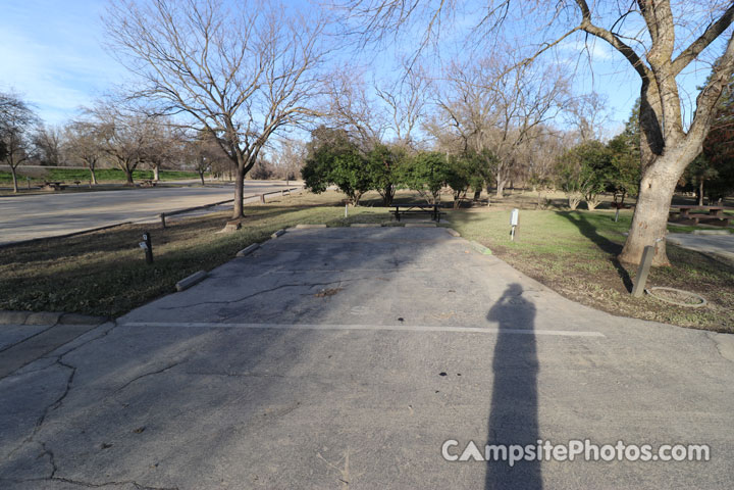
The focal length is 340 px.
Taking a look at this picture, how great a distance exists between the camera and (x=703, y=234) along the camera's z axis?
36.6 ft

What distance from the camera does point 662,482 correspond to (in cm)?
205

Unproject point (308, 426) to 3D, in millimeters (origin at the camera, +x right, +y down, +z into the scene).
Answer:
(-436, 1346, 2494)

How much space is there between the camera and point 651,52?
617cm

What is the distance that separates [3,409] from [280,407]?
218 centimetres

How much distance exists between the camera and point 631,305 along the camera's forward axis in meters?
4.90

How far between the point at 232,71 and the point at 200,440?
47.4ft

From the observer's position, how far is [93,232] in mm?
12086

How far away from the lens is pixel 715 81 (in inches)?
212

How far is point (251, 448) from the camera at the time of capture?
2285 millimetres

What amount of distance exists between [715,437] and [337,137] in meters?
15.4

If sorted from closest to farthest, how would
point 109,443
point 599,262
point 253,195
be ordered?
1. point 109,443
2. point 599,262
3. point 253,195

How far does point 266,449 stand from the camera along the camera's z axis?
2275 mm

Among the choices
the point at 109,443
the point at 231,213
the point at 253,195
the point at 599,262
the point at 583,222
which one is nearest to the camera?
the point at 109,443

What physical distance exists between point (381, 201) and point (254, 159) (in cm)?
1188

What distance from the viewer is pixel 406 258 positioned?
301 inches

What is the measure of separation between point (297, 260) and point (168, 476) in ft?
18.1

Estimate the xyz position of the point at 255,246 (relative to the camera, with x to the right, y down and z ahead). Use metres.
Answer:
(-2.84, 0.04, 8.53)

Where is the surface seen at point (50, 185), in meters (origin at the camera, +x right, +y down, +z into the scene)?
(-34.10, -6.42, 36.12)

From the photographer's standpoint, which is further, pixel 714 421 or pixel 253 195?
pixel 253 195

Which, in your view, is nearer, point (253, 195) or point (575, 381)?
point (575, 381)

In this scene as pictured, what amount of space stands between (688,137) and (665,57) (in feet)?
5.01

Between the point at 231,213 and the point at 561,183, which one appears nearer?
the point at 231,213
